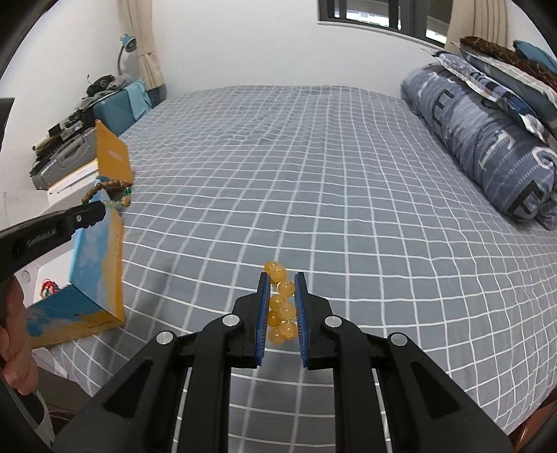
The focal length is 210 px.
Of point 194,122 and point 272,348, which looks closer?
point 272,348

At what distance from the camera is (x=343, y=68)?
851 millimetres

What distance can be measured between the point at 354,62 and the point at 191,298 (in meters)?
1.184

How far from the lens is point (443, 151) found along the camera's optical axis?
1.963 ft

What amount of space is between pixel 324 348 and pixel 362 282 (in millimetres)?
226

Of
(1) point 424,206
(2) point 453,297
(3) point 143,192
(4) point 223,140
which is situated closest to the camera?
(2) point 453,297

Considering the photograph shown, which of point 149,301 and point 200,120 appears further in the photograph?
point 200,120

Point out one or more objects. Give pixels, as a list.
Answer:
- yellow bead bracelet [280,307]

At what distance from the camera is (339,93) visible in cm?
86.6

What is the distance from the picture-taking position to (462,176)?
1.615ft

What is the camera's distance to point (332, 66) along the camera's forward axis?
852 mm

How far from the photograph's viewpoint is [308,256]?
0.301m

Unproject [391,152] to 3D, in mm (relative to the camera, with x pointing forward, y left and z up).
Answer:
(561, -321, 222)

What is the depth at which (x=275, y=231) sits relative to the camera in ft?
1.108

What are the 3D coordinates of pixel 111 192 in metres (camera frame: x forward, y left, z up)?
(0.441, 0.475, 0.093)

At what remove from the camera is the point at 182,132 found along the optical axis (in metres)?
0.715

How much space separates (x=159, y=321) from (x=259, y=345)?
0.241m

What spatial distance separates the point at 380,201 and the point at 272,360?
0.338m
